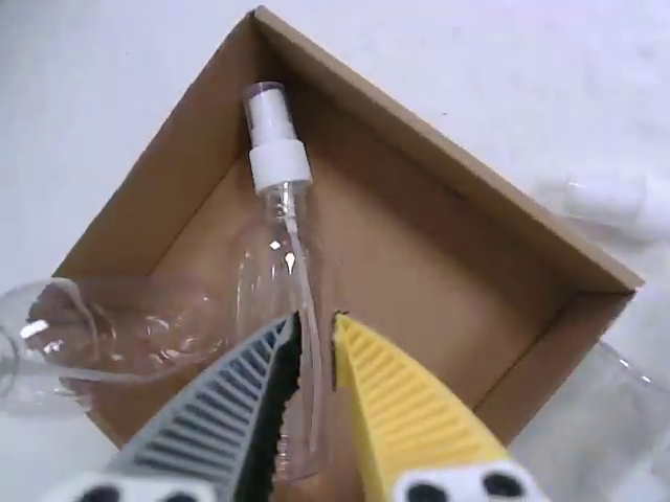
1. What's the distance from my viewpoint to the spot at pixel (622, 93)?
19.1 cm
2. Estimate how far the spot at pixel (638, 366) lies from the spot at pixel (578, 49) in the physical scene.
13.1 cm
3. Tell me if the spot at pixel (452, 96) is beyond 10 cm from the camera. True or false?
true
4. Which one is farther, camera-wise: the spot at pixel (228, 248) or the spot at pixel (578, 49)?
the spot at pixel (228, 248)
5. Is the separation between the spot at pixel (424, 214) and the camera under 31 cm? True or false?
true
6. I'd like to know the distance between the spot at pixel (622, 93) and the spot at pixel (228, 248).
18.6 cm
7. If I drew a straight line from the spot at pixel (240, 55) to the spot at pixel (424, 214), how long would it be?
10.4 cm
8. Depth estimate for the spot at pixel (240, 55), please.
19.5 cm
